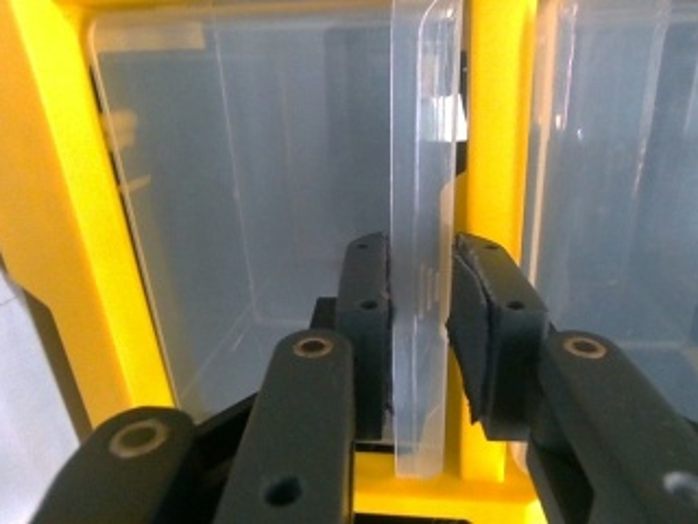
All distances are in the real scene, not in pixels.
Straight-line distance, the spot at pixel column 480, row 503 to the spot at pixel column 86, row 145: 13 centimeters.
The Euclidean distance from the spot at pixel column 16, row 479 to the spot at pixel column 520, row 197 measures 14 centimeters.
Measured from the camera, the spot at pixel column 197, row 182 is 12 centimeters away.
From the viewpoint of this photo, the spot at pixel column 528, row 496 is 12 centimeters away.
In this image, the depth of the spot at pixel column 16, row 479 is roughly 12 centimeters.
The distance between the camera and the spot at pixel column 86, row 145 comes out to 11 centimeters.
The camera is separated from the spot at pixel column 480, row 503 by 12 centimeters.
